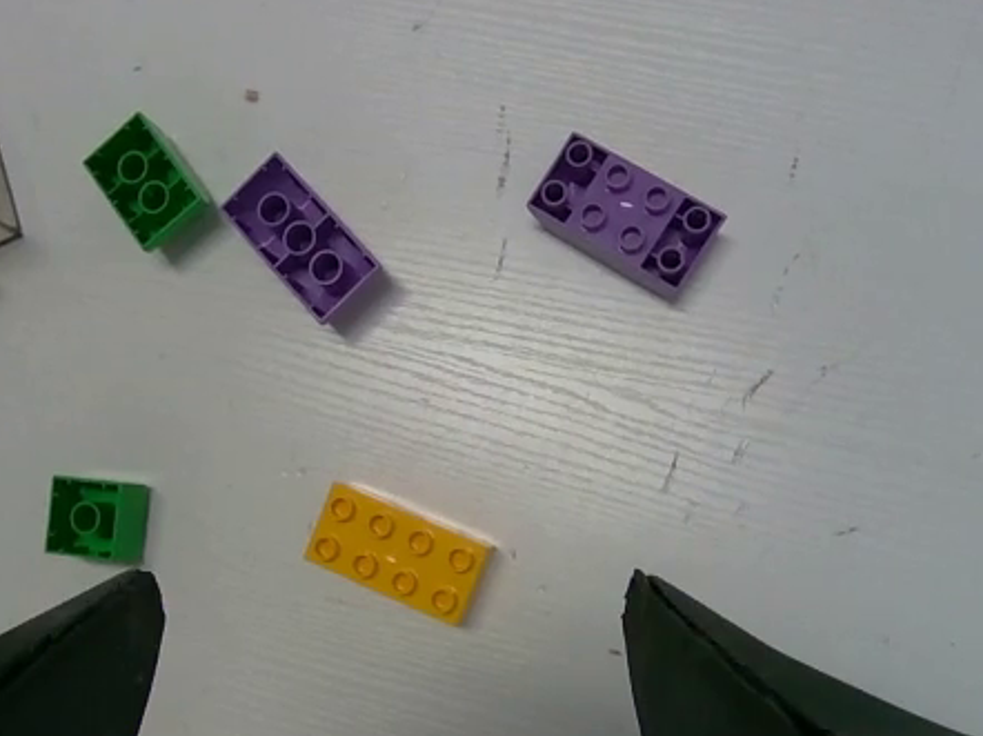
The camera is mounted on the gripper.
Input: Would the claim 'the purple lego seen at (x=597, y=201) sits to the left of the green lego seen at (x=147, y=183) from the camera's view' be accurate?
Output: no
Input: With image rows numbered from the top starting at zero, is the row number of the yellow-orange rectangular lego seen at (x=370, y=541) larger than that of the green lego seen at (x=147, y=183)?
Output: yes
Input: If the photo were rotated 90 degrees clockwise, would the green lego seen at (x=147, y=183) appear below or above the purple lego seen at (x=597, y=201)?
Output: above
